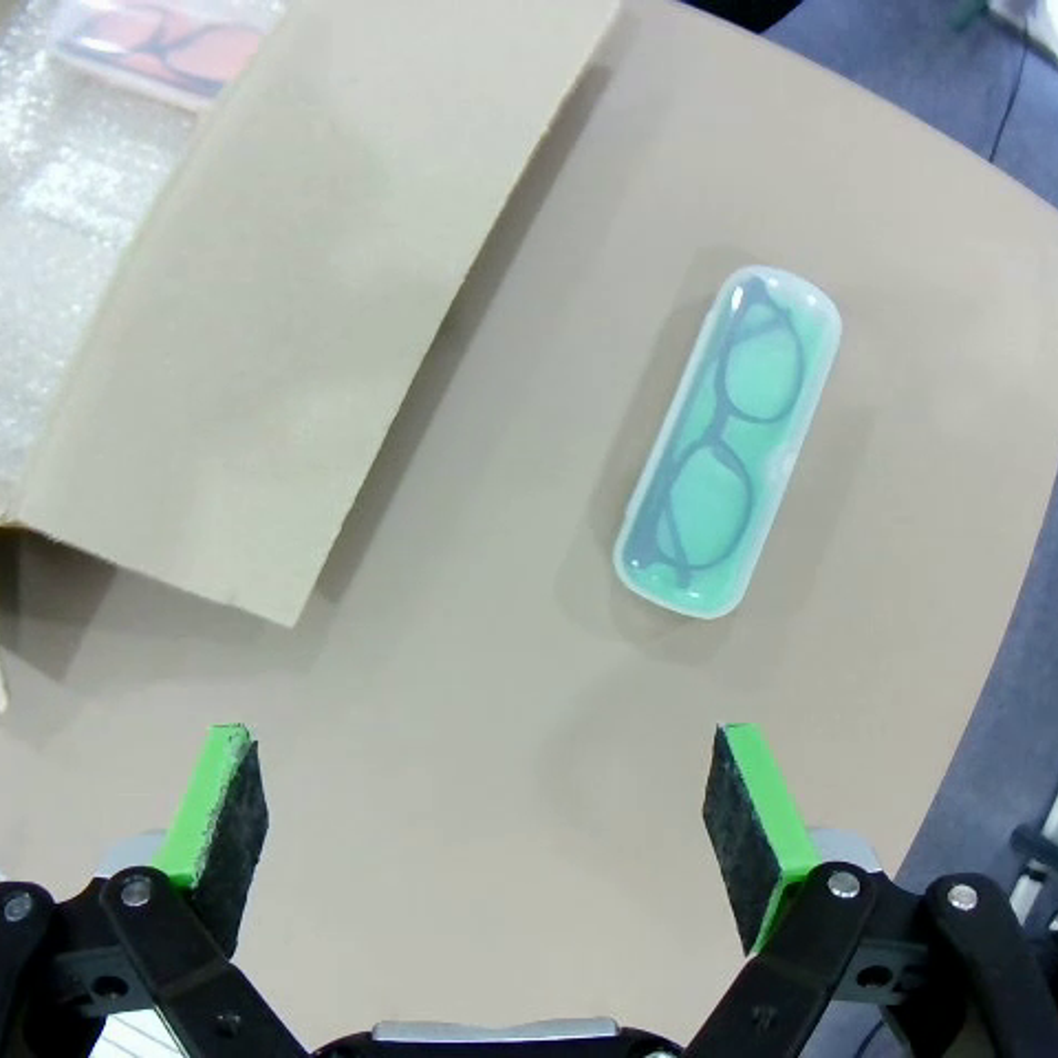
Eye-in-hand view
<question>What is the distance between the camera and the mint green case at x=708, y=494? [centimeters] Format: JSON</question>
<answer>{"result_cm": 34.0}</answer>
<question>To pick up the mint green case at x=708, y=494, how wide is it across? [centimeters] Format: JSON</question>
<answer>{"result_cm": 6.0}</answer>
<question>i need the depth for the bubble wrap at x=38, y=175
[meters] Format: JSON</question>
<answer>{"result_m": 0.344}</answer>
